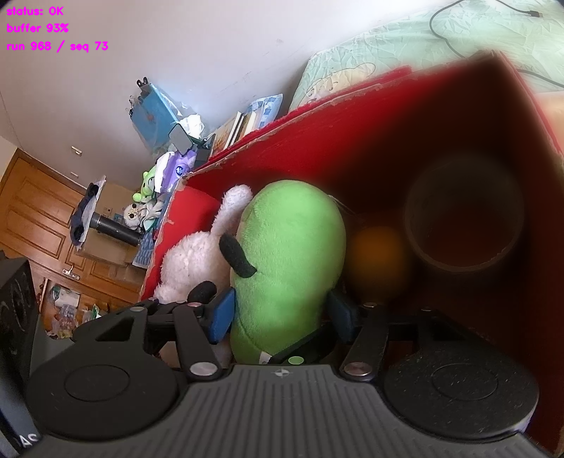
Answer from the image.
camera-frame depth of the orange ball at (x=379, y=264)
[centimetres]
15.9

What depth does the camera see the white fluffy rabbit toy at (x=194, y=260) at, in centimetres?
19.6

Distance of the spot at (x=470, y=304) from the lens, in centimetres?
13.9

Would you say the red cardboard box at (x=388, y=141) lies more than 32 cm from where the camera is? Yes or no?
No.

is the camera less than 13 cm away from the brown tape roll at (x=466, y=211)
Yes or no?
No.

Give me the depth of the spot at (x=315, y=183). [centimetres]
21.5

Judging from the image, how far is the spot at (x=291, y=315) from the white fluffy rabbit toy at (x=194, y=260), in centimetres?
10.9

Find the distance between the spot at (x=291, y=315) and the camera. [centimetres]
11.6

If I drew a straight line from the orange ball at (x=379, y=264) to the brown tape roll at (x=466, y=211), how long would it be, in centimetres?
8.9

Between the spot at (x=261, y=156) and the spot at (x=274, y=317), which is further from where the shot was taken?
spot at (x=261, y=156)

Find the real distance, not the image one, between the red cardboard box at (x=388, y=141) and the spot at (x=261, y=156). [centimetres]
9.4

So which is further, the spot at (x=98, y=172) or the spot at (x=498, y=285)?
spot at (x=98, y=172)

